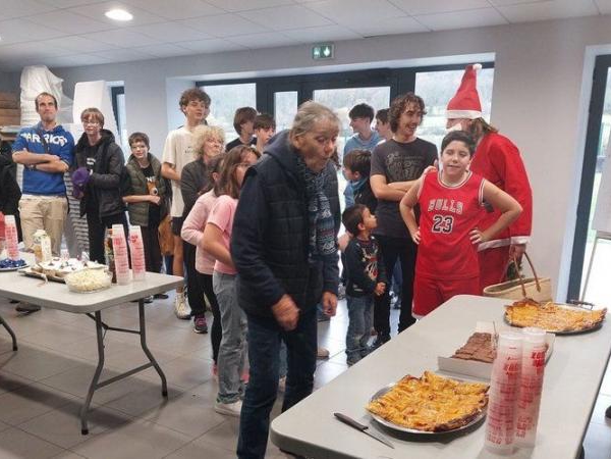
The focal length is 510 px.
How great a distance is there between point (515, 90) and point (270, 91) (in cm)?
270

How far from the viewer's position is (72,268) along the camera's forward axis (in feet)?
8.04

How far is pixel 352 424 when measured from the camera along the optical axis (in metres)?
1.02

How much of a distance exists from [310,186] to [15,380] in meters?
2.32

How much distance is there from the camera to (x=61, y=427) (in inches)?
94.5

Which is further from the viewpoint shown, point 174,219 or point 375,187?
point 174,219

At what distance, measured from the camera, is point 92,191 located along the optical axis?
4087 millimetres

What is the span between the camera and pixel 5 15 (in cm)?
405

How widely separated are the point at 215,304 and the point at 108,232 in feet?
2.17

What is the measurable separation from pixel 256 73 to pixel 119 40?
1418 mm

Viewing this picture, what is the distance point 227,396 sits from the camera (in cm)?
251

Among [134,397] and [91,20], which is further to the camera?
[91,20]

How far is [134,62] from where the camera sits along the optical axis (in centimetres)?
600

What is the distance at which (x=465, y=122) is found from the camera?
2548 millimetres

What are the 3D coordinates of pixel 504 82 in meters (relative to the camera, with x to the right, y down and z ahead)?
(1.58, -1.17, 4.10)

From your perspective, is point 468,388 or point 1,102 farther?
point 1,102

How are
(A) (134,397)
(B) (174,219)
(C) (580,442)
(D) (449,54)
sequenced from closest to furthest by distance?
1. (C) (580,442)
2. (A) (134,397)
3. (B) (174,219)
4. (D) (449,54)

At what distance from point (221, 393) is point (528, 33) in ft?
11.4

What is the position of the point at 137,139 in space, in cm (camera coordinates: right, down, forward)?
(-139, -75, 415)

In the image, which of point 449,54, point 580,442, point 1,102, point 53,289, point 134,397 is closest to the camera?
point 580,442

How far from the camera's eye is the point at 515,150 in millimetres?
2454

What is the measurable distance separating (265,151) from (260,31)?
3.13 m

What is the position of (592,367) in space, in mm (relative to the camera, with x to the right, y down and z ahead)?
(729, 351, 1318)
